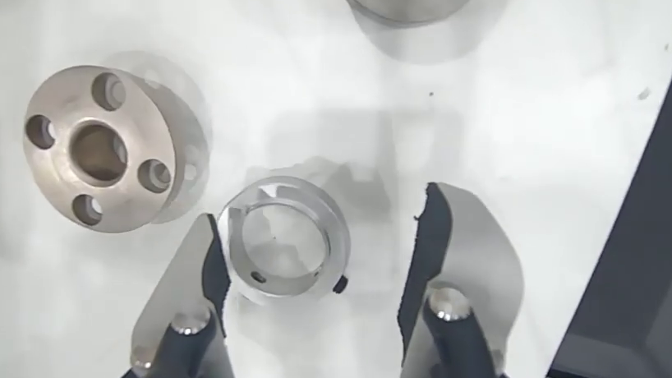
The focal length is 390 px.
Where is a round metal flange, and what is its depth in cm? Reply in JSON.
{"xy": [106, 160], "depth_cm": 14.0}
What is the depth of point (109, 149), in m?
0.14
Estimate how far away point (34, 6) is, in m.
0.14
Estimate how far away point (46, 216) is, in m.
0.16
